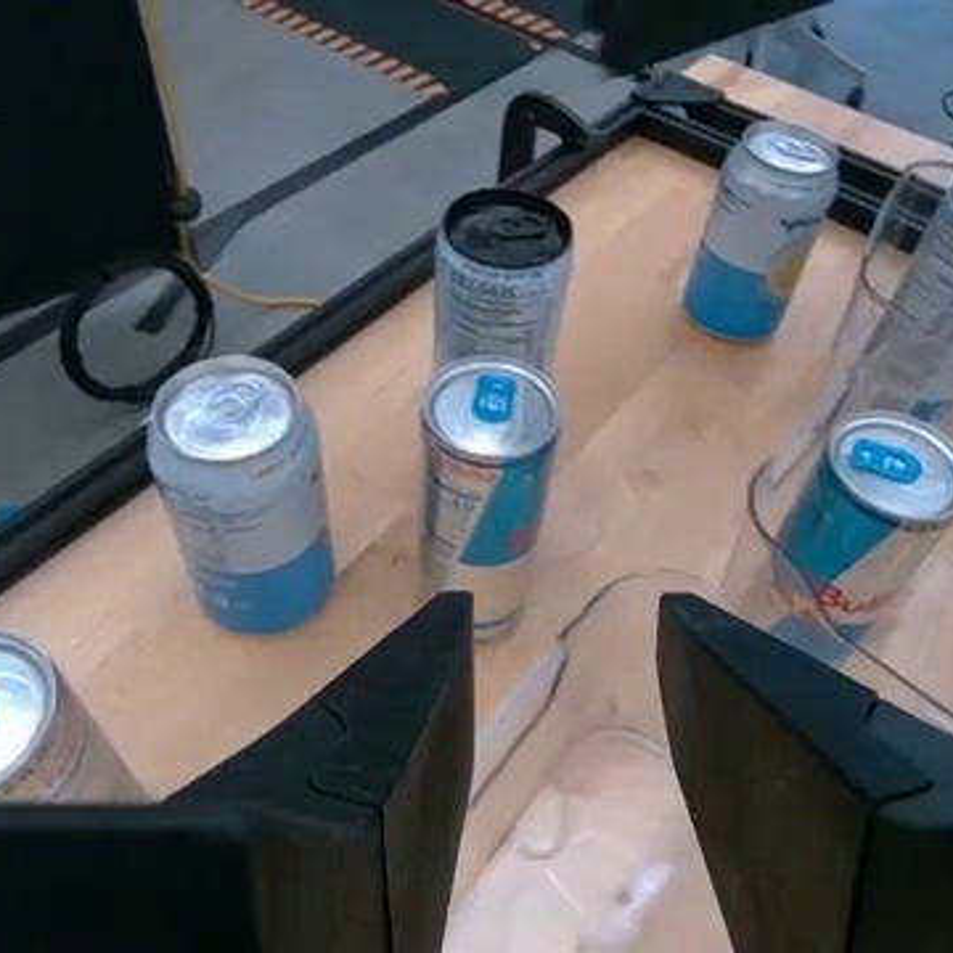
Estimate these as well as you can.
> If the soda can at pixel (234, 432) were shoved straight toward the blue aluminium can at pixel (779, 162), which way would it slide in the camera's view, right or left?
right
> If the image is turned a quarter turn counterclockwise, does the blue aluminium can at pixel (779, 162) end up higher or lower than the soda can at pixel (234, 432)?
higher
> Trimming the image upward from its lower edge, which of the soda can at pixel (234, 432) or the blue aluminium can at pixel (779, 162) is the first to be trimmed off?
the soda can
> Suppose a depth sensor's output is colored so far things are bright and near things are dark. Which of the blue aluminium can at pixel (779, 162) or the soda can at pixel (234, 432) shows up darker?
the soda can
